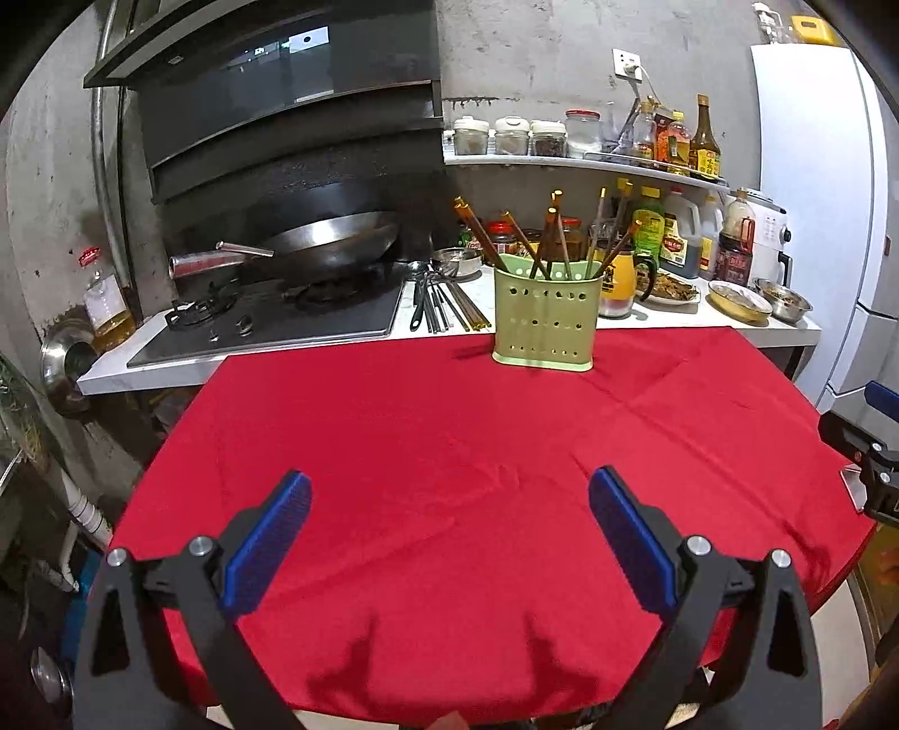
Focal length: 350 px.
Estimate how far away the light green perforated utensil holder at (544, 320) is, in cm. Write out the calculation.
Real size ≈ 13.2 cm
Edges: (495, 308), (597, 318)
Size in pixels = √((597 − 495)² + (318 − 308)²) = 102 px
Distance = focal length × real size / size in pixels = 350 × 13.2 / 102 = 45.3 cm
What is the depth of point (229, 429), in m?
0.39
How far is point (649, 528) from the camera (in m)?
0.07
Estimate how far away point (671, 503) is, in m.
0.27
